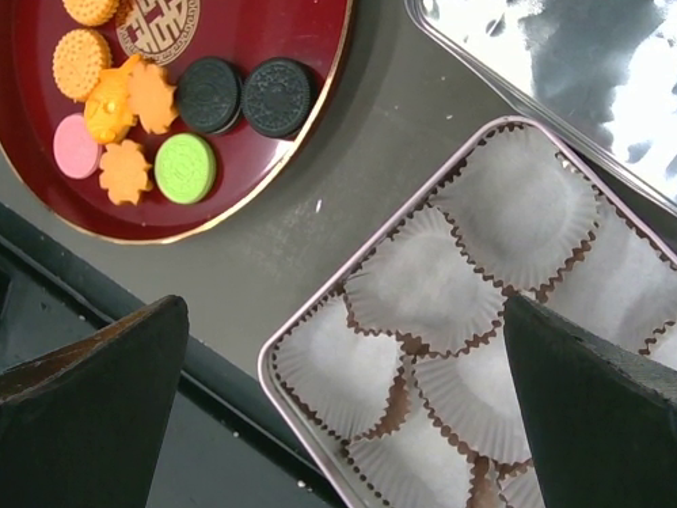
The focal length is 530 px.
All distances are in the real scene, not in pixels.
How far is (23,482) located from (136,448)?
40mm

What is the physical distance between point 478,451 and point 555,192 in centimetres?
12.7

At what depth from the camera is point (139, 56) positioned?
13.41 inches

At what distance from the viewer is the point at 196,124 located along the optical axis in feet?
1.058

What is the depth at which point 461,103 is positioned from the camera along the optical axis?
10.70 inches

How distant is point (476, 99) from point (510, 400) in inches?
5.90

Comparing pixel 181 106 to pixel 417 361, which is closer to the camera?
pixel 417 361

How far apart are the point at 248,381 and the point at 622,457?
296mm

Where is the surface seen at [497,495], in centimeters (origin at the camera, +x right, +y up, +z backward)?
(7.4, -11.3, -24.9)

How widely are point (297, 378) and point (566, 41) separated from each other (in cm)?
21.1

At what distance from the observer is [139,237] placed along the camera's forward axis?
13.27 inches

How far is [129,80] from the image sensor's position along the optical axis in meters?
0.335

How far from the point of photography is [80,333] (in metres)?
0.397

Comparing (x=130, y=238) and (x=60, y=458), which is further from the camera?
(x=130, y=238)

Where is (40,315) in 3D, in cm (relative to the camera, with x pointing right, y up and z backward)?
(-22.7, -4.7, -41.3)

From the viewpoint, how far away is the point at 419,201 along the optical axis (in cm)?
24.4

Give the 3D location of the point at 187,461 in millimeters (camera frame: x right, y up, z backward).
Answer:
(-100, -138, -361)

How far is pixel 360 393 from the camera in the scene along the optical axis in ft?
0.896

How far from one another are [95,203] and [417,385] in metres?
0.260

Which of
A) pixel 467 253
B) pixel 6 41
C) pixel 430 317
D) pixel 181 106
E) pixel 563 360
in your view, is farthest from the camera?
pixel 6 41

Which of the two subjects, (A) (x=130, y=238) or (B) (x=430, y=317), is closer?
(B) (x=430, y=317)

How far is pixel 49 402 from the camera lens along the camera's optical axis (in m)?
0.084

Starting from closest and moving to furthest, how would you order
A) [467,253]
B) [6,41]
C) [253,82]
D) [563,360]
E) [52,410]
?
[52,410] < [563,360] < [467,253] < [253,82] < [6,41]
